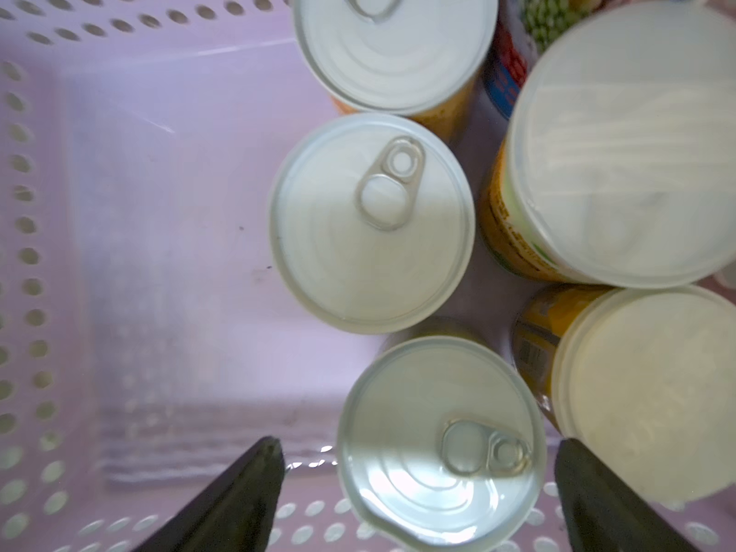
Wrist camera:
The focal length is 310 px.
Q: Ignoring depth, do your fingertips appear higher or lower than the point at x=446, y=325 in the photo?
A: lower
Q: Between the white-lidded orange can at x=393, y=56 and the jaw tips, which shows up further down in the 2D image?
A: the jaw tips
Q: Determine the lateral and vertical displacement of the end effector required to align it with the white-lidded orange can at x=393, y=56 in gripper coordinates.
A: left 8 mm, up 104 mm
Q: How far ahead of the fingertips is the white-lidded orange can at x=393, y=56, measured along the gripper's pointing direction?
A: roughly 72 mm
